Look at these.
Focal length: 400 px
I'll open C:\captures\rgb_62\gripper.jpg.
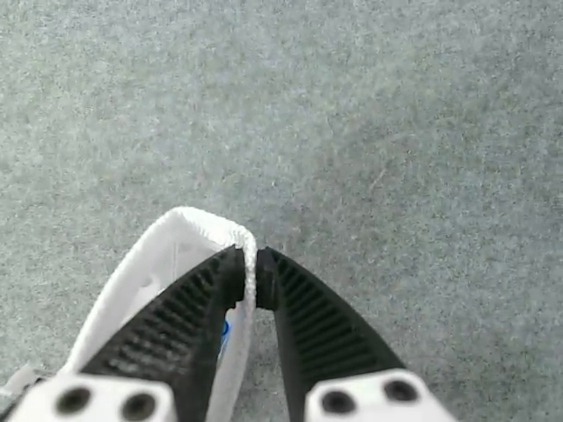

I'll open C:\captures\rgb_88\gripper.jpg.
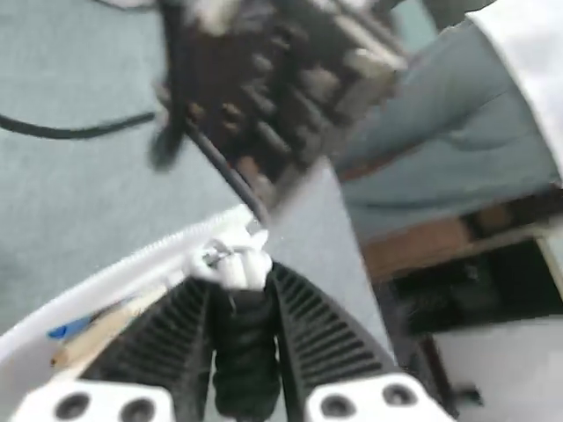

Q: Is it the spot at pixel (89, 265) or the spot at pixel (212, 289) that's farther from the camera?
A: The spot at pixel (89, 265).
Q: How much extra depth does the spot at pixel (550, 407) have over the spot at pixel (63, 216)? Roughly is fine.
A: 37 inches.
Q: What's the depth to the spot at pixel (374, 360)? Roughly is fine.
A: 3 inches.
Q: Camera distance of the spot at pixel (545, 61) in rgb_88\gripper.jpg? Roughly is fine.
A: 28 inches.
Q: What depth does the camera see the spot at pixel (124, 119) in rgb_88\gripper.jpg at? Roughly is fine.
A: 17 inches.
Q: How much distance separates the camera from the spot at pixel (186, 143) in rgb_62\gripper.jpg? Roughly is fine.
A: 11 inches.
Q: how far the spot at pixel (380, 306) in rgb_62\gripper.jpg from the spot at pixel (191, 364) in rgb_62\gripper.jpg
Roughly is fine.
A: 8 inches.
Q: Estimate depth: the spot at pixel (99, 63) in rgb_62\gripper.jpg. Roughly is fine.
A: 12 inches.
